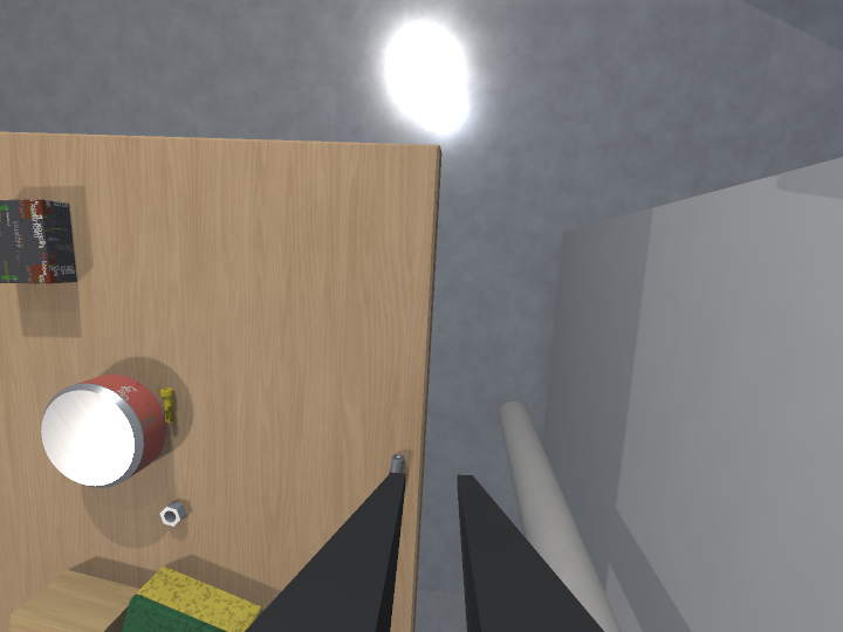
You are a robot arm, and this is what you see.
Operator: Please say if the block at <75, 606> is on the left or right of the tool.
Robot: left
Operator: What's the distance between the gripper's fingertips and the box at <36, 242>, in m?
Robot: ~0.35 m
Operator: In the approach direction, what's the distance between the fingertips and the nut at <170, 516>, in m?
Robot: ~0.18 m
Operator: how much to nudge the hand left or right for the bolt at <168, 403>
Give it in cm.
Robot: left: 22 cm
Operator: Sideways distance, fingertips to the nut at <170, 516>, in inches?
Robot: left: 9 in
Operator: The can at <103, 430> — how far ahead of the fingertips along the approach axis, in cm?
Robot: ~15 cm
